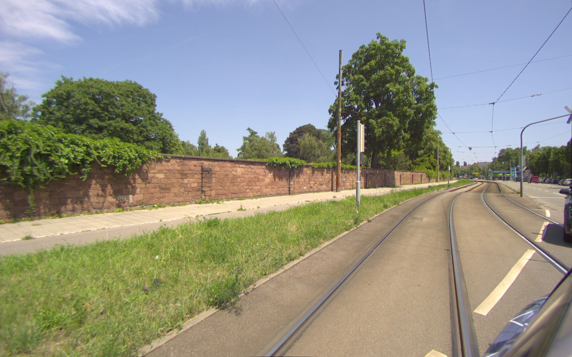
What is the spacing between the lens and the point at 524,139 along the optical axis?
21.7 meters

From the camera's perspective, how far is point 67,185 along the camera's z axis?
9.01m

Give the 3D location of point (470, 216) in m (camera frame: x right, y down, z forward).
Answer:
(6.86, 1.44, 10.79)

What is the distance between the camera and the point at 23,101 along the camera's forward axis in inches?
1811

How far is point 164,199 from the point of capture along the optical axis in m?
11.7

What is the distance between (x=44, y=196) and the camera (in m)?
8.57

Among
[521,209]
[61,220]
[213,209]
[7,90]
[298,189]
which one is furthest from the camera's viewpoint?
[7,90]

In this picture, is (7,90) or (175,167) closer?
(175,167)

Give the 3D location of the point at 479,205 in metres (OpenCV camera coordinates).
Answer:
(9.86, 1.44, 14.80)

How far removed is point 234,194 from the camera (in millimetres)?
14757

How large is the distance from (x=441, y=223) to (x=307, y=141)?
67.9m

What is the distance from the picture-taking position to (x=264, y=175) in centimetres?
1669

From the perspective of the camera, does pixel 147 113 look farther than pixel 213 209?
Yes

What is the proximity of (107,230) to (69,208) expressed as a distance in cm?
276

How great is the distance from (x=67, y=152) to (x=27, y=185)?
1252 mm

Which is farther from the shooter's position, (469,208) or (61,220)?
(469,208)

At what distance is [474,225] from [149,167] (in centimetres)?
1115

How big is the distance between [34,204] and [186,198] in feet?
17.0

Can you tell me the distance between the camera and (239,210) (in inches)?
452

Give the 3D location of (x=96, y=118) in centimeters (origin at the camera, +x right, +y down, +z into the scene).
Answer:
(-2936, -865, 4666)

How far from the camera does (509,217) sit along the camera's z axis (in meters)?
10.5

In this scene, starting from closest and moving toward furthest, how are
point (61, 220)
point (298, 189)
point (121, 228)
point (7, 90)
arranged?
point (121, 228), point (61, 220), point (298, 189), point (7, 90)

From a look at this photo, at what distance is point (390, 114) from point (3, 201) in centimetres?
2756
